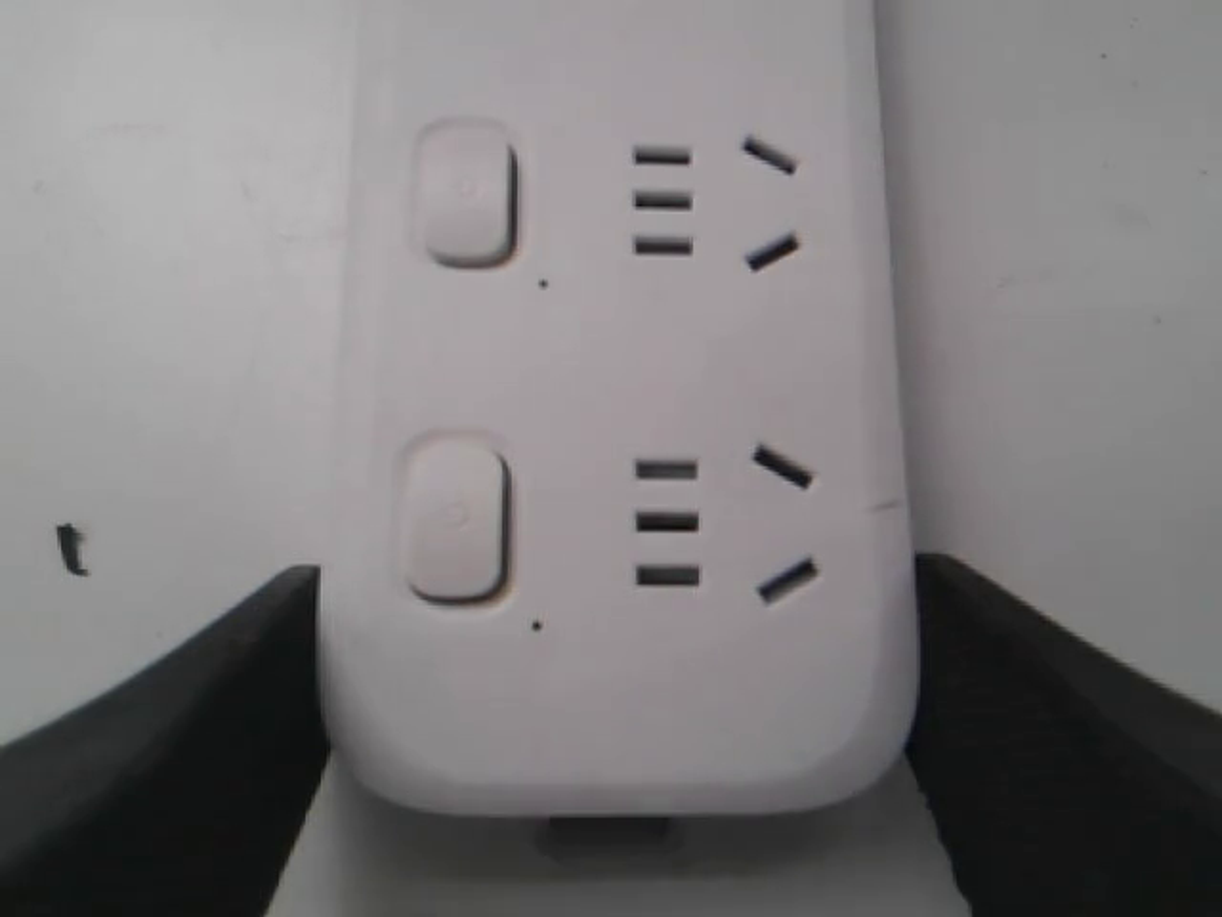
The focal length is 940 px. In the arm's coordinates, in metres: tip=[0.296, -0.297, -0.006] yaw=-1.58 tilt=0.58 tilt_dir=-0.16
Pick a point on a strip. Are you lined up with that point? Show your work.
Strip: at (611, 383)
Where the gripper would land: (620, 666)
Gap right in the image ≈ -0.003 m
Gap up in the image ≈ 0.033 m
Image right, in the arm's axes = (cos(yaw), sin(yaw)) = (cos(-1.58), sin(-1.58)) = (-0.009, -1.000)
Image up, in the arm's axes = (-sin(yaw), cos(yaw)) = (1.000, -0.009)
Move = gap right · image right + gap up · image up = -0.003 · (-0.009, -1.000) + 0.033 · (1.000, -0.009) = (0.033, 0.003) m
New position = tip + move = (0.296, -0.297) + (0.033, 0.003) = (0.329, -0.294) m
Distance to move = √(0.033² + 0.003²) = 0.033 m
Lined up (within 0.02 m)? 0.033 ≥ 0.02, so no
